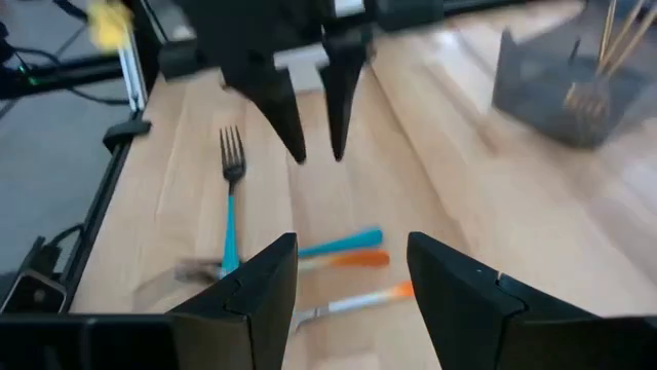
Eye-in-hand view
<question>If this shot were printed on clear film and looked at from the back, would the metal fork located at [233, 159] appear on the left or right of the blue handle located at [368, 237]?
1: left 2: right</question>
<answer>2</answer>
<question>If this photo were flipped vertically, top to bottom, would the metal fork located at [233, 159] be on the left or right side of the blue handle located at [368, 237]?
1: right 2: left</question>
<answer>2</answer>
